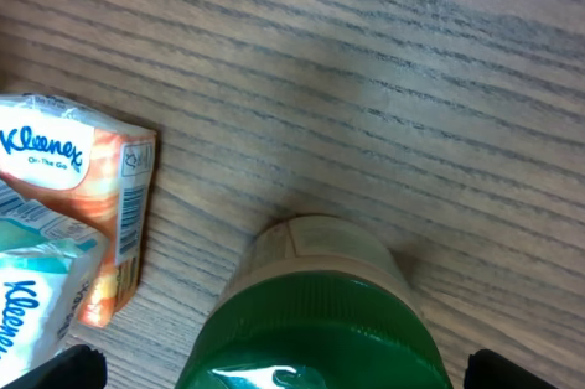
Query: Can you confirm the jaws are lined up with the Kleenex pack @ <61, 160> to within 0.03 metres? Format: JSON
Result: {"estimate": false}
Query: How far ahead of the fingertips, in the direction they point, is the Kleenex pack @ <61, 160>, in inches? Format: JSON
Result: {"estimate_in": 2}
